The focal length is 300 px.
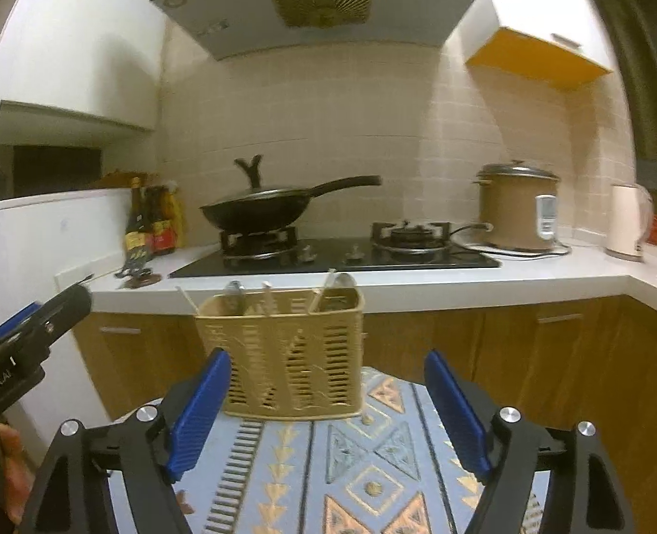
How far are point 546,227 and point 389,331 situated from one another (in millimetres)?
564

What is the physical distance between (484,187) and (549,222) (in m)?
0.226

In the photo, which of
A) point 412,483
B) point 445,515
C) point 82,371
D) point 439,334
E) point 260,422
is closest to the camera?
point 445,515

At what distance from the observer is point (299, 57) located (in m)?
0.925

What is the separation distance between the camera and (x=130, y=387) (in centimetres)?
60.4

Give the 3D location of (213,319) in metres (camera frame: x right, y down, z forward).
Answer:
(-0.123, 0.056, 0.300)

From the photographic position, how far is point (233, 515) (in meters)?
0.194

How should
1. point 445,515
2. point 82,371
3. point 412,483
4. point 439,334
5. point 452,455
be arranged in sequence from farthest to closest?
point 82,371, point 439,334, point 452,455, point 412,483, point 445,515

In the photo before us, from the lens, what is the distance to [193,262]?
71.4 centimetres

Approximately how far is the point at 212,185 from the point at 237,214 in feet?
1.534

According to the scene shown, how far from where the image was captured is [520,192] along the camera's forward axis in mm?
672

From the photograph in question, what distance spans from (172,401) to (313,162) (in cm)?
103.3

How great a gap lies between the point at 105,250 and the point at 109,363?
0.365 metres

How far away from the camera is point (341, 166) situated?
3.356ft

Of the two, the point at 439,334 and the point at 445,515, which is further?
the point at 439,334

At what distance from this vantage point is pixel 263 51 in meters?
0.921

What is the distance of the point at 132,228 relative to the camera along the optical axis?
31.65 inches

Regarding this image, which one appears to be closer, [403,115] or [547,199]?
[547,199]

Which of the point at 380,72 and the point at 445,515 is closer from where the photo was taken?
the point at 445,515

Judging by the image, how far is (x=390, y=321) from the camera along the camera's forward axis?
513 mm

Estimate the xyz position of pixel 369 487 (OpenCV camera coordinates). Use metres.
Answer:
(0.039, 0.209, 0.226)

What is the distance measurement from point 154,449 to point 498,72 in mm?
1394

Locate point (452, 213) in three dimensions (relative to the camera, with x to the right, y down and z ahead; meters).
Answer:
(0.462, -0.205, 1.037)
